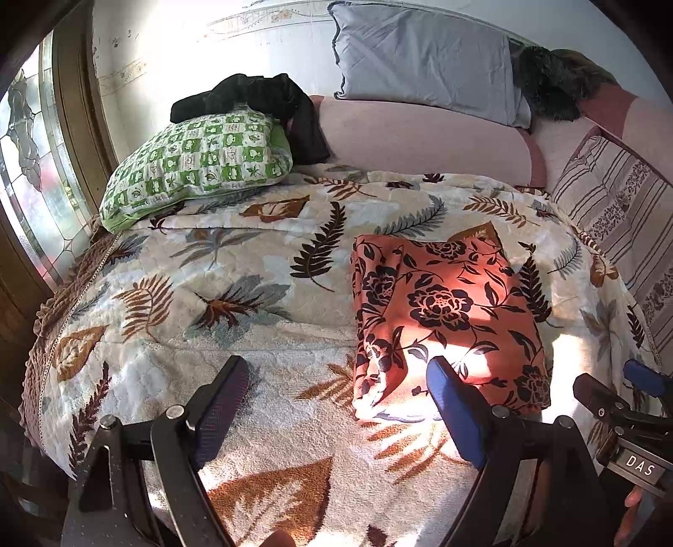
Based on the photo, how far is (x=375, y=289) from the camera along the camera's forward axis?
0.293m

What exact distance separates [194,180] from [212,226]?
12.1 centimetres

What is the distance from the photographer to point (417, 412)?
8.30 inches

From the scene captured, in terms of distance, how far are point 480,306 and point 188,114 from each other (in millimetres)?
723

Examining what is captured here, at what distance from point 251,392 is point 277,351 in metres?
0.058

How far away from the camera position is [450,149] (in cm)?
55.3

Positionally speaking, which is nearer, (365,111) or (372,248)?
(372,248)

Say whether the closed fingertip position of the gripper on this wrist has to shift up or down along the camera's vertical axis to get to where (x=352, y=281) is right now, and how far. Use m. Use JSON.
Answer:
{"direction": "up", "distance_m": 0.045}

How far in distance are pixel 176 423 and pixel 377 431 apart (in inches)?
8.18

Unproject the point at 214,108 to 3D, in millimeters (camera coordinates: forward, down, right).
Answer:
(459, -436, -291)

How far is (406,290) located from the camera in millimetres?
295

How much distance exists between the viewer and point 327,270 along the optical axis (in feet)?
1.260

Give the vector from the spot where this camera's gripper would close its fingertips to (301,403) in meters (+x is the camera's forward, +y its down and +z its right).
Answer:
(0.117, 0.083, -0.035)

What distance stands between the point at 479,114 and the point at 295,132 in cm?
54.7

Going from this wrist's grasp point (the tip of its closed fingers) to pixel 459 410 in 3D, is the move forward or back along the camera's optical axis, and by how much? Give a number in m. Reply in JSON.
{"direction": "back", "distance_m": 0.050}

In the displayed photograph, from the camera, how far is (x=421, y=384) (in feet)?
0.733

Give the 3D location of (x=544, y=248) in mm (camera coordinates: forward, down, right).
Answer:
(416, -89, 452)

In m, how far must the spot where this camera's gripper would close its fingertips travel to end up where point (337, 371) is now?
0.152

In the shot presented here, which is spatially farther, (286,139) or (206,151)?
(286,139)

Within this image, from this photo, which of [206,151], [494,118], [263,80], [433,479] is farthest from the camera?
[494,118]

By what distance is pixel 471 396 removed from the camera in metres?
0.082

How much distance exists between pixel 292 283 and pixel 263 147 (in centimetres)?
31.4

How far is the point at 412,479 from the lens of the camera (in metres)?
0.186

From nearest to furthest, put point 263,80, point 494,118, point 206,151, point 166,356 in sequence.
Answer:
point 166,356 < point 206,151 < point 263,80 < point 494,118

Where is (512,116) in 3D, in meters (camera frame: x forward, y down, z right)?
(0.535, -0.551, 0.565)

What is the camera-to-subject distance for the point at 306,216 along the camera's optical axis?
18.78 inches

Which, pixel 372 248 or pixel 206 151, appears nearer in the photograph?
pixel 372 248
